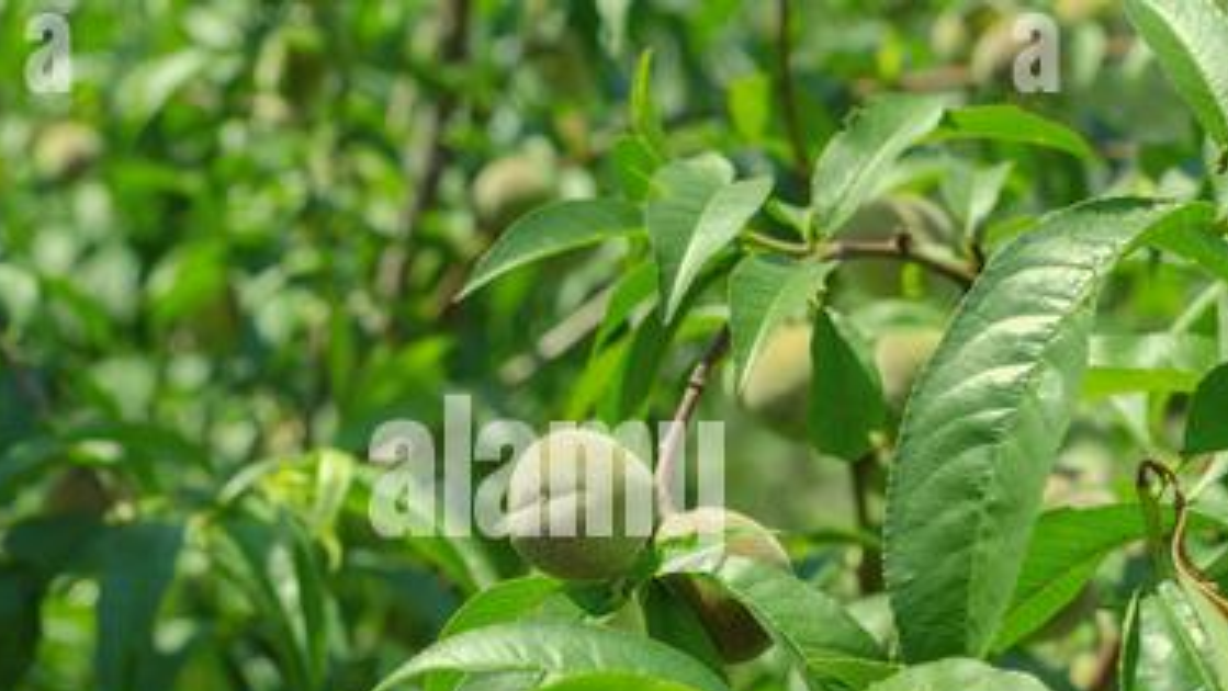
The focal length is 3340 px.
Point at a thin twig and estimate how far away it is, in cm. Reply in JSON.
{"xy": [874, 255], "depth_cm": 91.3}
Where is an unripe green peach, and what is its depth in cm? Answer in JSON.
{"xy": [581, 505], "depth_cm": 79.4}
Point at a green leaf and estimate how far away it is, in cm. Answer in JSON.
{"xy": [995, 426], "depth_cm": 71.2}
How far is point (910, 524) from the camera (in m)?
0.71
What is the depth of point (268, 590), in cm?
105.5
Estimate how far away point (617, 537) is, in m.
0.80
